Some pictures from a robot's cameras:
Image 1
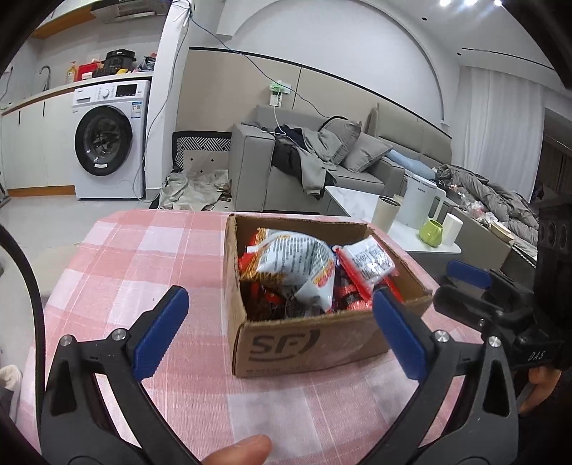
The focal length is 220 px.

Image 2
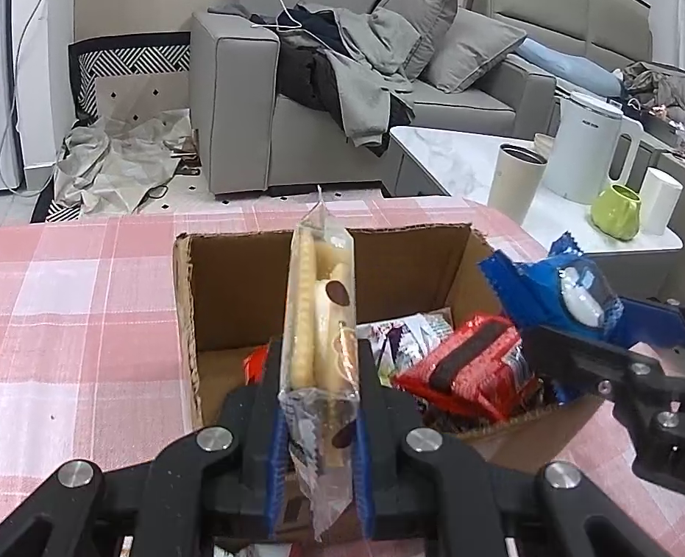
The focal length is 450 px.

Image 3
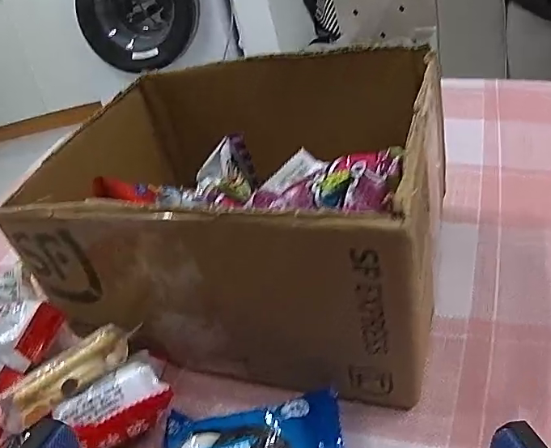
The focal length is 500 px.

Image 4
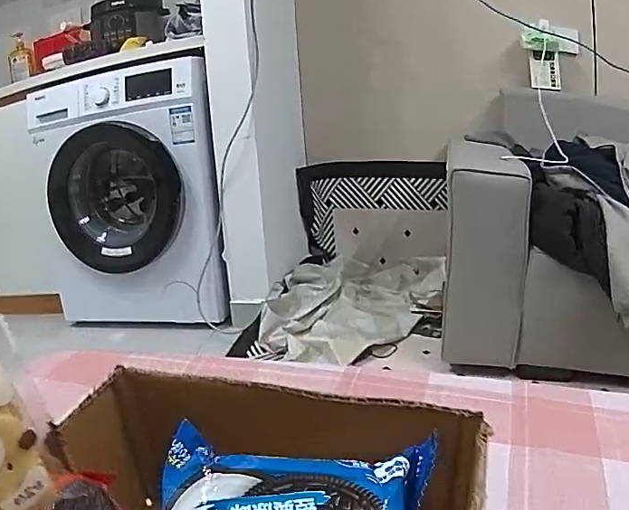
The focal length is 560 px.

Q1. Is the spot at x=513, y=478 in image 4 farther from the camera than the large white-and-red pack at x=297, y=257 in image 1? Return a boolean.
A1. true

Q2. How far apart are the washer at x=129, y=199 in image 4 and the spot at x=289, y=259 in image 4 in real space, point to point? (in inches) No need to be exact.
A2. 26 inches

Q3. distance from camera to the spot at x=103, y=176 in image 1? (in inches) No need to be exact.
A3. 58 inches

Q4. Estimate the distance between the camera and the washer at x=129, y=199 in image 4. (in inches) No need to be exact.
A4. 80 inches

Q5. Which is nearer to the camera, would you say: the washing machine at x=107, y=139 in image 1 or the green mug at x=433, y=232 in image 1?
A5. the green mug

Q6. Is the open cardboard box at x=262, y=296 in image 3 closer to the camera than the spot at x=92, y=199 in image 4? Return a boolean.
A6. true

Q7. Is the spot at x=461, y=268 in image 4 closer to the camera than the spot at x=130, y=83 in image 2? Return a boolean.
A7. true

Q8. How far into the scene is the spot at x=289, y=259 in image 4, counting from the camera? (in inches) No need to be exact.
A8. 86 inches

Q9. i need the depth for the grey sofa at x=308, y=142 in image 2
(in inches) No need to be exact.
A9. 68 inches

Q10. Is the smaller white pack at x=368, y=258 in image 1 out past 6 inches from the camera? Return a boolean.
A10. true

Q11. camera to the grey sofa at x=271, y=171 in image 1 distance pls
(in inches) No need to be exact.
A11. 66 inches

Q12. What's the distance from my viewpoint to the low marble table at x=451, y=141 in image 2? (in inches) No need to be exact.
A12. 59 inches

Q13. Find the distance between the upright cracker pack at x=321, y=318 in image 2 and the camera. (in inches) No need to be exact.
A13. 4 inches

